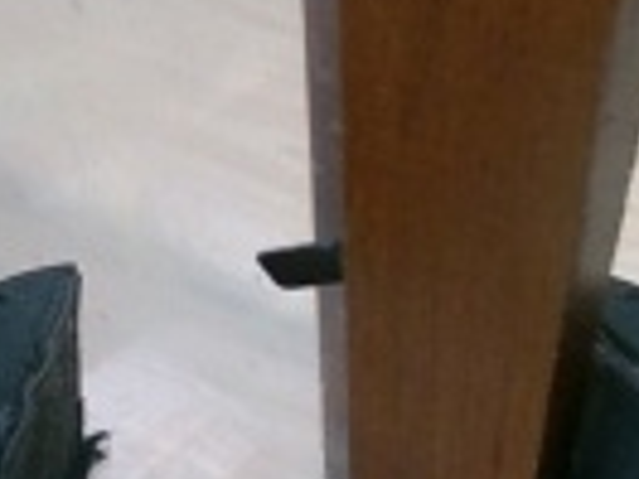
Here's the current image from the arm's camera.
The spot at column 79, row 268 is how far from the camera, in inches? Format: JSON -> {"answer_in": 4.1}
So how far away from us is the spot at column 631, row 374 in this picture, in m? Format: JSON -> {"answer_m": 0.079}
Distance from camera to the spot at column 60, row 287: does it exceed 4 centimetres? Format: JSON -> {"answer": true}
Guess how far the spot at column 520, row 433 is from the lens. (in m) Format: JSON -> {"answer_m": 0.073}
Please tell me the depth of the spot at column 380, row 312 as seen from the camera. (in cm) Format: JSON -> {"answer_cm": 7.5}
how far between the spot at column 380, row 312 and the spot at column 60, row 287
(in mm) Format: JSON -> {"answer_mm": 31}
